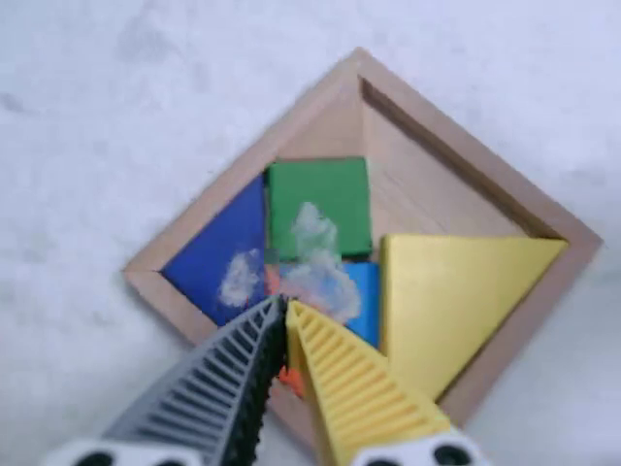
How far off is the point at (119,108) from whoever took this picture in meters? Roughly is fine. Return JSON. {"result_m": 0.15}
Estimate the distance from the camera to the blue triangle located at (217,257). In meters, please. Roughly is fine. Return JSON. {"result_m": 0.14}
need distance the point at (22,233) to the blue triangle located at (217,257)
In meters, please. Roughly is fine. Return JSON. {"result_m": 0.06}
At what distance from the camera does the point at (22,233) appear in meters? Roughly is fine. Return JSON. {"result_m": 0.15}
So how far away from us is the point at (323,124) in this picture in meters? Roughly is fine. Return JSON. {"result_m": 0.15}
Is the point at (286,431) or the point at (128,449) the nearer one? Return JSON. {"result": "point at (128,449)"}
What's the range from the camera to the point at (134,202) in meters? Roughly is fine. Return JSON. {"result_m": 0.15}
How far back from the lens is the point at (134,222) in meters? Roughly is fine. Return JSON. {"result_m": 0.15}
